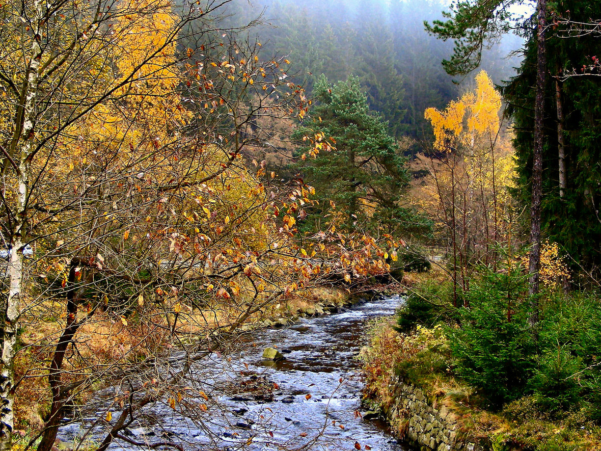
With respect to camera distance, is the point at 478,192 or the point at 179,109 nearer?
the point at 179,109

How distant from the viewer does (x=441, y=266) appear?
10002mm

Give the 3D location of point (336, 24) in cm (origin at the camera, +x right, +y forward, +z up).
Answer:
(435, 5189, 2392)

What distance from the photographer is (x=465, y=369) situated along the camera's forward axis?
6599mm

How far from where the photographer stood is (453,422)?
657 centimetres

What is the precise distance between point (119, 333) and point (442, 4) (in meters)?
71.6

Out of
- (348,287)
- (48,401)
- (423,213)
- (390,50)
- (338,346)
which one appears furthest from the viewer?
(390,50)

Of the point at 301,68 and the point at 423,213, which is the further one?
the point at 301,68

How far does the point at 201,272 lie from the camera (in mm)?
3482

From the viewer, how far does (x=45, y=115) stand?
390 centimetres

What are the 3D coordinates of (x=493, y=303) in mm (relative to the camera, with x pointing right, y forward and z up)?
(2676, 6112, -1079)

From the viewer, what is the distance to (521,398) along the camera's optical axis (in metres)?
6.11

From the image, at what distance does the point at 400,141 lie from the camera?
35.2m

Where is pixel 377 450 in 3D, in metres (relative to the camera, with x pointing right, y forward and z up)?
(1.23, 7.07, -3.57)

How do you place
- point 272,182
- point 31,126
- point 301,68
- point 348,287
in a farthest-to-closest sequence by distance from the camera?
point 301,68
point 272,182
point 348,287
point 31,126

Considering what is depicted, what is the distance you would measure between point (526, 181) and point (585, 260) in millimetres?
3295

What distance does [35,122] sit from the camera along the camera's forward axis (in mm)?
3298

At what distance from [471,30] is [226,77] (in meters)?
8.41

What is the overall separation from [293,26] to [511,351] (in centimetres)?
4159

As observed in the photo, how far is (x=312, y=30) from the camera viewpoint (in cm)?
4413

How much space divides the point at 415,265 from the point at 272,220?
1888cm

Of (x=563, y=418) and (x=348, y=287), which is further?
(x=563, y=418)

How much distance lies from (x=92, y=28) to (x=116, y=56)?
0.51 meters
